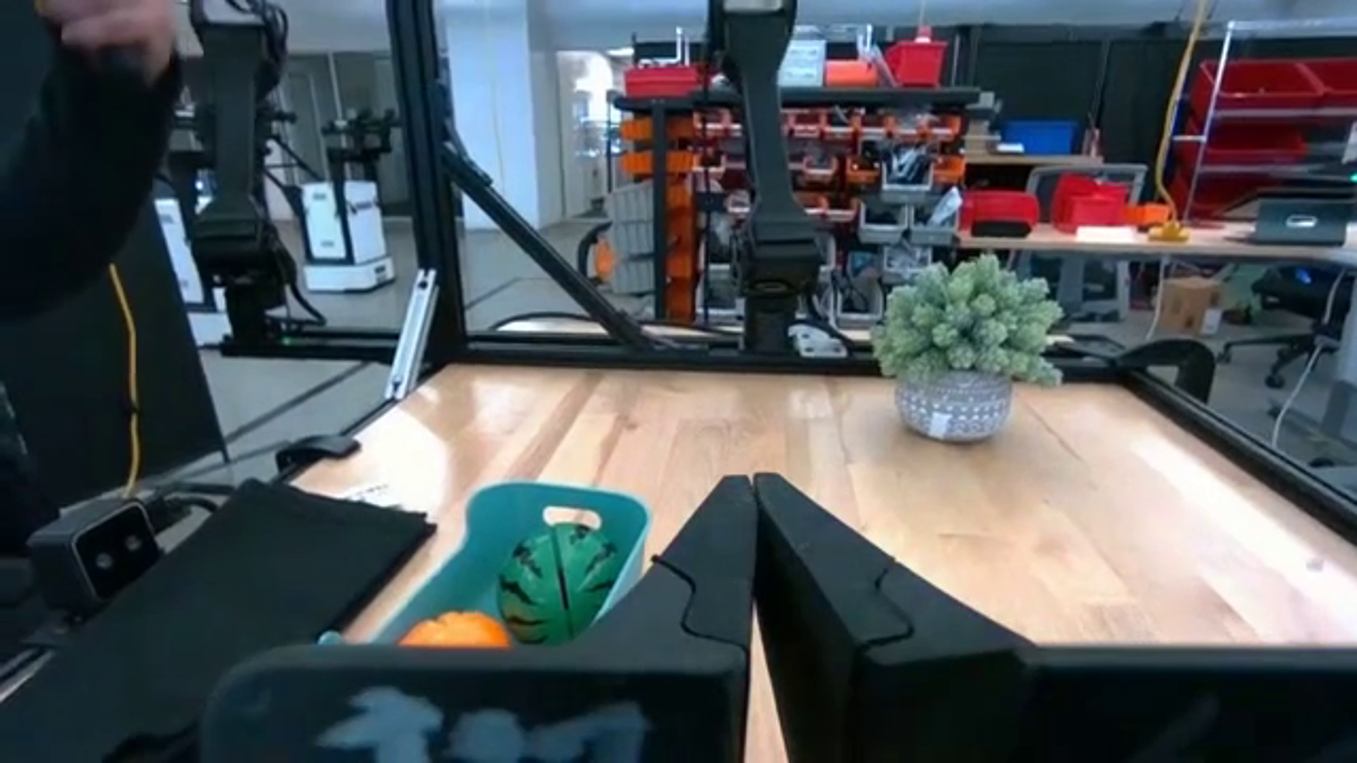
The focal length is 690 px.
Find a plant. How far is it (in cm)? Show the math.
Position in the image: (967, 321)
Opposite edges: (885, 317), (1057, 320)
Span in pixels = √((1057 − 885)² + (320 − 317)²) = 172 px
Actual span ≈ 12.8 cm
Depth = focal length × actual span / span in pixels = 690 × 12.8 / 172 = 51.3 cm
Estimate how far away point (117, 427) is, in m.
2.104
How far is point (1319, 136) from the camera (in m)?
3.392
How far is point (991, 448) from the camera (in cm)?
55.3
